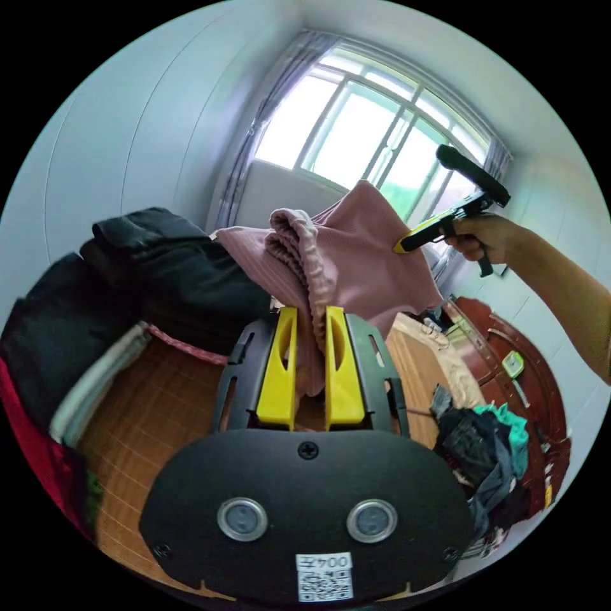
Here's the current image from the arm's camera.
Which has the larger distance to the camera, pixel column 393, row 337 or pixel column 410, row 203? pixel column 410, row 203
Which has the larger distance to the camera, pixel column 169, row 357 or pixel column 333, row 167? pixel column 333, row 167
Which has the larger distance to the camera, pixel column 172, row 417 or pixel column 308, row 164? pixel column 308, row 164
Compute the depth of pixel column 221, row 223 in camera coordinates. Roughly is fine. ~1.9 meters
How far is pixel column 333, row 167 to pixel column 221, row 223? Roughly is fine. ~1.6 meters
